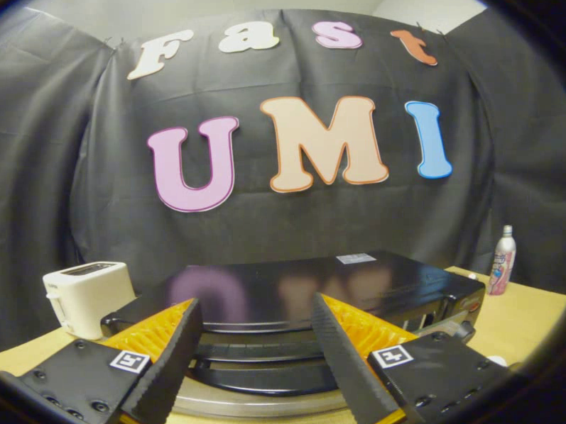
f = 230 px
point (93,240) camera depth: 59.5 centimeters
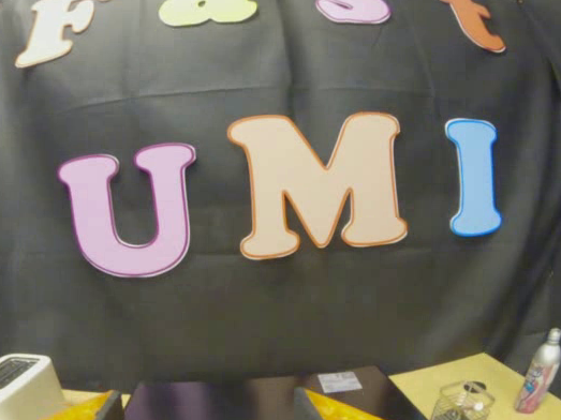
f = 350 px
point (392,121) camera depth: 71.0 centimeters
